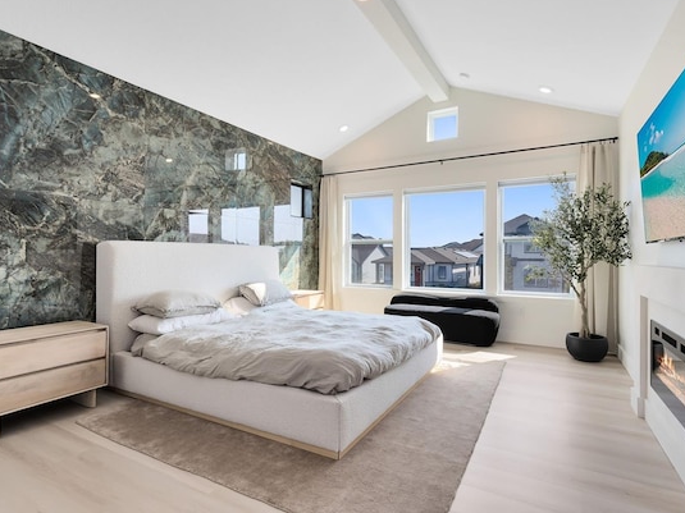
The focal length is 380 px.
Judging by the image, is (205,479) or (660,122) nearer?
(205,479)

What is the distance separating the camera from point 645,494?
187 centimetres

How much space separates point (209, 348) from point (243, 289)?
162cm

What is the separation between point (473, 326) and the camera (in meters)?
4.68

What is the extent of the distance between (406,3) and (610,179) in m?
3.08

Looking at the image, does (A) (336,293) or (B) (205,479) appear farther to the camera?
(A) (336,293)

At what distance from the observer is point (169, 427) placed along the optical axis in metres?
2.57

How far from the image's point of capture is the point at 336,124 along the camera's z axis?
18.4ft

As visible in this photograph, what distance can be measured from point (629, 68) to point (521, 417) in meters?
3.20

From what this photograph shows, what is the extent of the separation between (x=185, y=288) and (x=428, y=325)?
246 centimetres

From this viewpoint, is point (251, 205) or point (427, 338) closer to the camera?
point (427, 338)

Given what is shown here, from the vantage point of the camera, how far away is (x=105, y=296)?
3259 mm

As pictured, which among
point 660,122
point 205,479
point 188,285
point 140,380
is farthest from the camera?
point 188,285

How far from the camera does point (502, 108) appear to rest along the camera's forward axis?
16.7 ft

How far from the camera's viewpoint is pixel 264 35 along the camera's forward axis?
352 cm

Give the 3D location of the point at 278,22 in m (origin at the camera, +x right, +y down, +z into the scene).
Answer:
(-0.58, -2.12, 3.42)

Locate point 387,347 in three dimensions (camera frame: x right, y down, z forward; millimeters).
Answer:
(331, 671, 2804)

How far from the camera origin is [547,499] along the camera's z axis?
1.83 meters

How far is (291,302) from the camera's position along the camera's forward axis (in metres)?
4.62

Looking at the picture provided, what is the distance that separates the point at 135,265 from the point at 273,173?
8.57 feet

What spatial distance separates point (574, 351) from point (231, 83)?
4734 mm

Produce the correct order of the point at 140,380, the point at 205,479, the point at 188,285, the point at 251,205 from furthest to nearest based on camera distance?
the point at 251,205, the point at 188,285, the point at 140,380, the point at 205,479

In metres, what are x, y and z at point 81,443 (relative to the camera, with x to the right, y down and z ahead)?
(-1.62, 1.16, 2.37)
